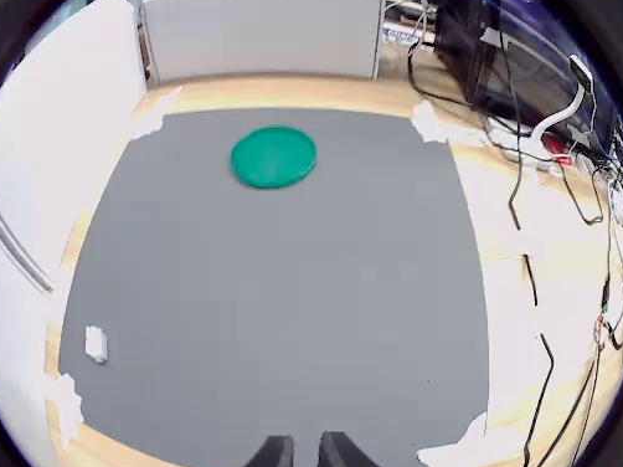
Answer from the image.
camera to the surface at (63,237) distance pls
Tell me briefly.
Somewhere near 28.5 cm.
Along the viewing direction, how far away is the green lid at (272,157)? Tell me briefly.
Depth: 34.4 cm.
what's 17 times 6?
It's 102
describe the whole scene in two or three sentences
A grey mat lies on a light wood surface, with what look like white pieces of tape at its corners. A round green lid-like object sits near the back of the mat and a small white block is near the left edge. White panels stand at the back and left, dark cables and other gear run along the right, and dark gripper tips poke in at the bottom.
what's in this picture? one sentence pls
A wide-angle view down onto a grey mat on a light wooden table, with a flat green round object and a small white block on it, and cables along the right side.
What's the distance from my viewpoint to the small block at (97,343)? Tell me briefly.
Somewhere near 21.9 cm.
